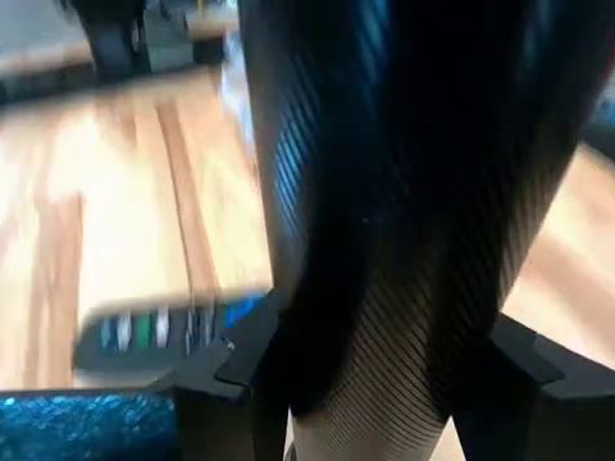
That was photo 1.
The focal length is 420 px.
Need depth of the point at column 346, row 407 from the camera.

7.9 cm, roughly.

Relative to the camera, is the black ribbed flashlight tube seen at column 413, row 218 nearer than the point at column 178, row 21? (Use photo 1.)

yes

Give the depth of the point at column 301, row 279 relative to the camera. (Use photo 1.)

Depth: 6.7 cm.

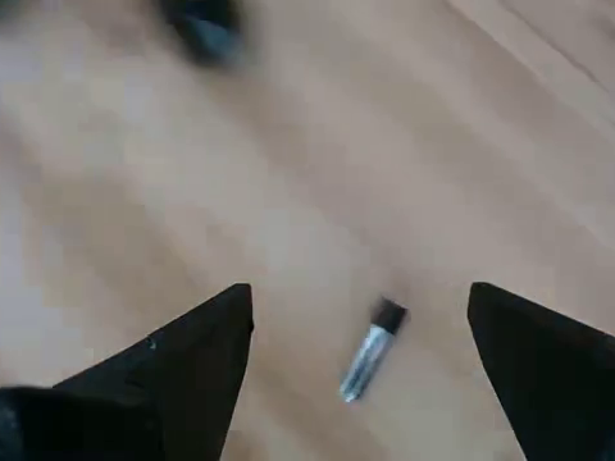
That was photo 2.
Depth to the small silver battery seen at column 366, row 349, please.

Depth: 20.0 cm.

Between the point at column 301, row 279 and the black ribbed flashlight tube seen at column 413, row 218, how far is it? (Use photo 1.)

~2.3 cm

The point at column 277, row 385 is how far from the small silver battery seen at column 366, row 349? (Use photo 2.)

About 4.7 cm apart.

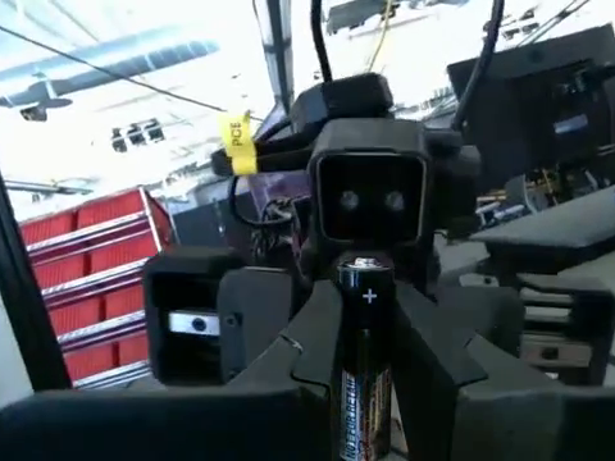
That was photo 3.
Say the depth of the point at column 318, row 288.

It's about 10.0 cm away.

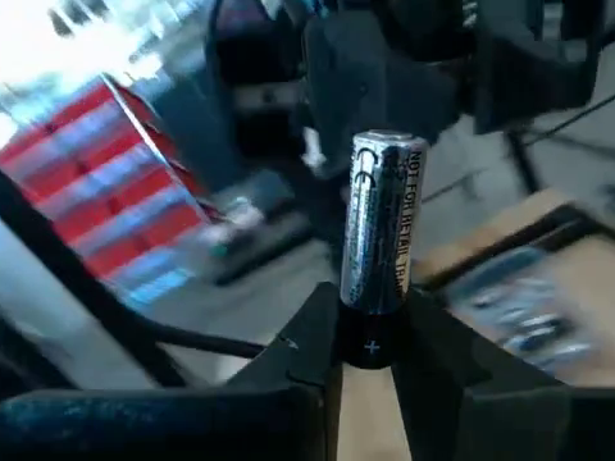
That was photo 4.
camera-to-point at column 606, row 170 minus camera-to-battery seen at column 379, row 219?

202.2 cm more distance.

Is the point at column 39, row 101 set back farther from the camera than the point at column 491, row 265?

yes

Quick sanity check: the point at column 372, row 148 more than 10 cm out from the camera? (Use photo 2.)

yes

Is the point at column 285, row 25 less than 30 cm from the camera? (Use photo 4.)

yes

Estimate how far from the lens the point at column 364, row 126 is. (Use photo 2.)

21.4 cm from the camera.

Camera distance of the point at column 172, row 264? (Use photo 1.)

Estimated at 28.5 cm.

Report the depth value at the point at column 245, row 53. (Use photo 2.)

The depth is 22.3 cm.

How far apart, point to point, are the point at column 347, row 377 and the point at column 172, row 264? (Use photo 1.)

About 23.3 cm.

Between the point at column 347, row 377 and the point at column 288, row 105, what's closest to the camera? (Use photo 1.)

The point at column 288, row 105 is nearer the lens.

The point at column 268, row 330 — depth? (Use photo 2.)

Around 20.4 cm.

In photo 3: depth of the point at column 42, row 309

Depth: 58.4 cm.

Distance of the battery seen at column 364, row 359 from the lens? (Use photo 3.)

Roughly 9.9 cm.

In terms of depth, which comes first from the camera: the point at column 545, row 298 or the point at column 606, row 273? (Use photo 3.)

It's the point at column 545, row 298.

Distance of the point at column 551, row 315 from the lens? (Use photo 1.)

The depth is 23.0 cm.

